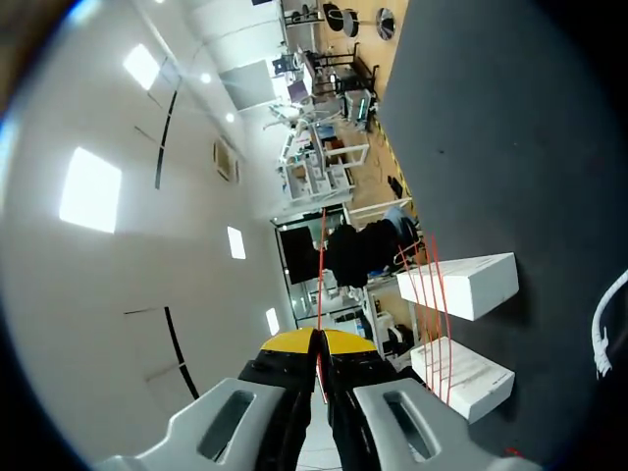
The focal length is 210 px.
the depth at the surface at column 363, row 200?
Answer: 418.6 centimetres
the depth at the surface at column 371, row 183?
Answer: 331.5 centimetres
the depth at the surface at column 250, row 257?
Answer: 432.5 centimetres
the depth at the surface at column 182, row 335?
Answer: 163.4 centimetres
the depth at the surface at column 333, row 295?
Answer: 342.5 centimetres
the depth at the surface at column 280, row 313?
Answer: 538.4 centimetres
